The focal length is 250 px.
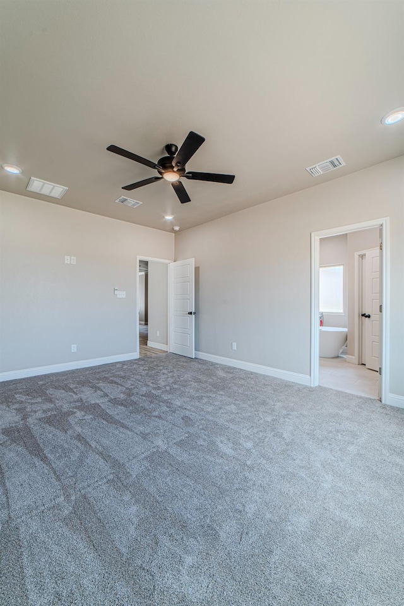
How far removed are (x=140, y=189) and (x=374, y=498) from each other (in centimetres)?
405

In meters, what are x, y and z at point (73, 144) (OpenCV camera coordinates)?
(-1.36, -1.68, 2.67)

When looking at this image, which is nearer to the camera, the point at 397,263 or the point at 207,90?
the point at 207,90

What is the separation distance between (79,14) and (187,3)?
64cm

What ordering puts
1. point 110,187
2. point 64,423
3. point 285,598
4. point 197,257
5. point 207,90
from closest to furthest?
1. point 285,598
2. point 207,90
3. point 64,423
4. point 110,187
5. point 197,257

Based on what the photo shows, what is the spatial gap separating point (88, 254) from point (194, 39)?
12.6 feet

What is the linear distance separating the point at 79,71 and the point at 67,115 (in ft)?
1.70

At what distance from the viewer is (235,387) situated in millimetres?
3652

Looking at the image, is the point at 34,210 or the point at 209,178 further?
the point at 34,210

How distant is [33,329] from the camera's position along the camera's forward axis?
412cm

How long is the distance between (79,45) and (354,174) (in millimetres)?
3193

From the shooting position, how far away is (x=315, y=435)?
7.68ft

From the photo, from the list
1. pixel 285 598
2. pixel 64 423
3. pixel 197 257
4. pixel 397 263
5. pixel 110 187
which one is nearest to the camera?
pixel 285 598

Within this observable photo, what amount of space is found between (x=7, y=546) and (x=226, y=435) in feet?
5.28

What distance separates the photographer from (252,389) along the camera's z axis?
11.6 feet

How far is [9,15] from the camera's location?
149 centimetres

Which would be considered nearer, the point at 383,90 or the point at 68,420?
the point at 383,90

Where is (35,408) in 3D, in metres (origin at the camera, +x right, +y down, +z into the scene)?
(-1.91, 1.21, 2.89)

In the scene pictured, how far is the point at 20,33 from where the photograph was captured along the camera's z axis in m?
1.59

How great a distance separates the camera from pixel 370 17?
4.98 feet

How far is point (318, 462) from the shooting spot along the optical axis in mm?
1944

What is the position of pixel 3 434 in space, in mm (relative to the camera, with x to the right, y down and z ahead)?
(-1816, 1204, 2303)

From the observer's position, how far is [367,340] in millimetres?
4719
